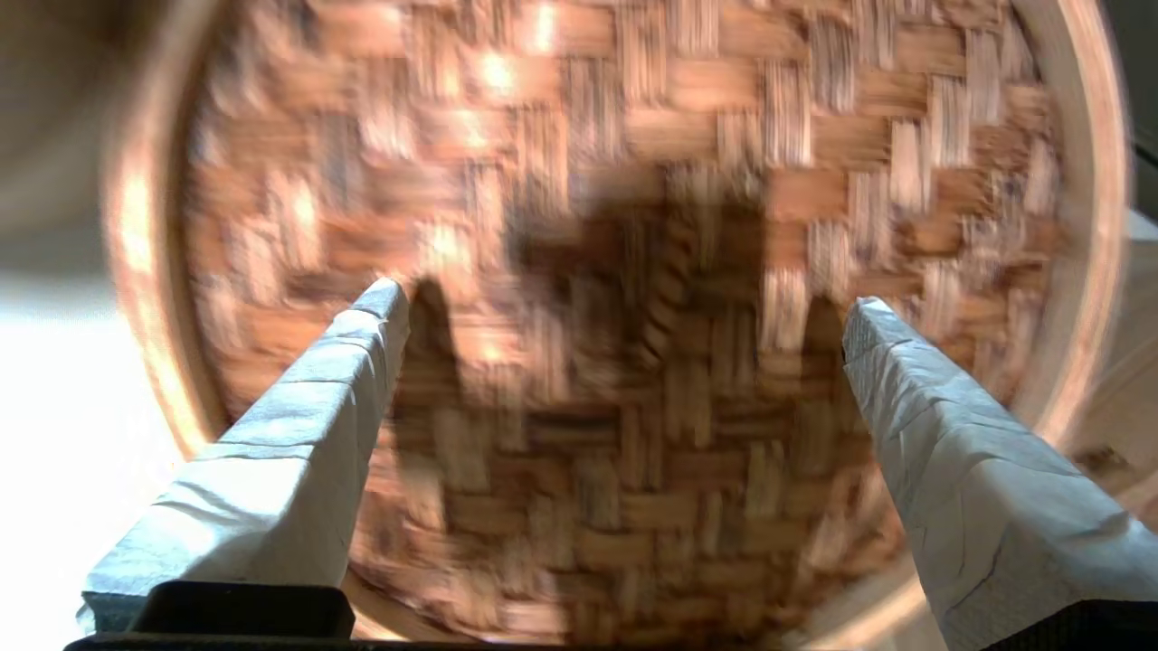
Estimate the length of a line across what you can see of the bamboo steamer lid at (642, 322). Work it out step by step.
Actual span ≈ 27.2 cm
Edge pixels: (133, 322), (1105, 322)
Span in the image = 1105 − 133 = 972 px
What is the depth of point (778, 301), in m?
0.161
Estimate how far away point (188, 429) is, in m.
0.152
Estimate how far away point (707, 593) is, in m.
0.185
